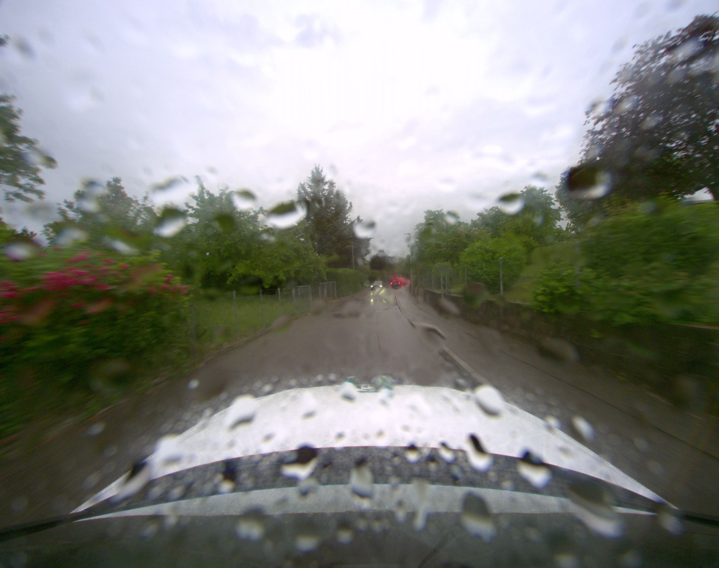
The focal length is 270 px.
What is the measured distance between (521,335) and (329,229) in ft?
113

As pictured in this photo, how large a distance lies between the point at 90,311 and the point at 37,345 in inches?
19.5

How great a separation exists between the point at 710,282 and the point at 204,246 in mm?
18400

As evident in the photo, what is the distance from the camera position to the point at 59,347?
113 inches

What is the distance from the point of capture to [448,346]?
19.1 feet

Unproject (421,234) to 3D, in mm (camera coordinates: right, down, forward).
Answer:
(10107, -8424, 47626)

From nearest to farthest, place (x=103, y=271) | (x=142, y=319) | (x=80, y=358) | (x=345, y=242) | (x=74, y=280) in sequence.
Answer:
(x=74, y=280)
(x=103, y=271)
(x=80, y=358)
(x=142, y=319)
(x=345, y=242)

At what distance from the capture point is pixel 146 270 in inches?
147

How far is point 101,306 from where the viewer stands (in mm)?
3013

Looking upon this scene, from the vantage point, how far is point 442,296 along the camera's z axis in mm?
12918

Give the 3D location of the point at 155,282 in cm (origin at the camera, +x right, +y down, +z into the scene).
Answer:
(-291, 0, 375)

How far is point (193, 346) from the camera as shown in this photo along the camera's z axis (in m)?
5.12

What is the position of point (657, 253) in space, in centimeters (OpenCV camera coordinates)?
(449, -44, 412)

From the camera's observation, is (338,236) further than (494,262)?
Yes

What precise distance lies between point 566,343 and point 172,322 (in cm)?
648

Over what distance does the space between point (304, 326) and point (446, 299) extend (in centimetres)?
608

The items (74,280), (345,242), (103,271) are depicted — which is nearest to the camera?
(74,280)

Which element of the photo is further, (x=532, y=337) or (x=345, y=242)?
(x=345, y=242)

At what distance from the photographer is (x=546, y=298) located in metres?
4.74

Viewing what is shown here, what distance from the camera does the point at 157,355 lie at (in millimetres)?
4128

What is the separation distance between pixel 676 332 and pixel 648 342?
1.09ft

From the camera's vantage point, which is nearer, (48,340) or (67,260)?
(48,340)

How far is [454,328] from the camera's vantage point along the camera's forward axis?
7.58 meters
